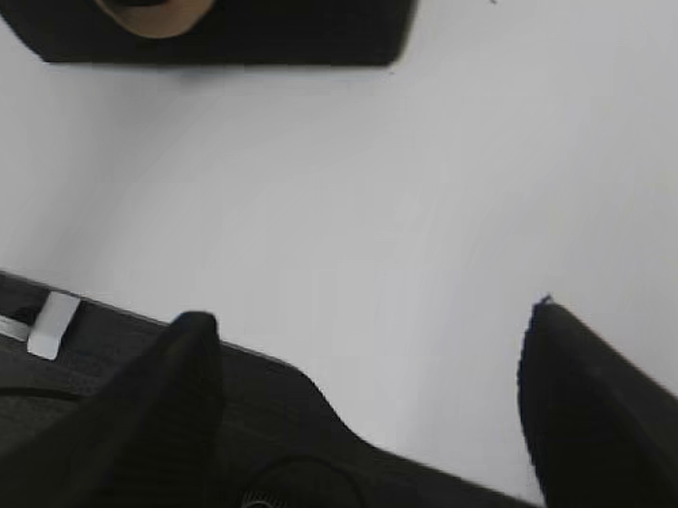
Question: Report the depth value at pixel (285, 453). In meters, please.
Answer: 1.159m

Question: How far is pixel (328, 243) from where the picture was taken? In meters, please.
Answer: 0.372m

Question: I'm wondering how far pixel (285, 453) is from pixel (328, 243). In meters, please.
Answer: 0.863m

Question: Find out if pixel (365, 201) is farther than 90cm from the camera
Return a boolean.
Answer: false

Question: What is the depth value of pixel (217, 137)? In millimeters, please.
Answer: 411mm

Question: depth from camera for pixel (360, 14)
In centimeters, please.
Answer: 36.1cm

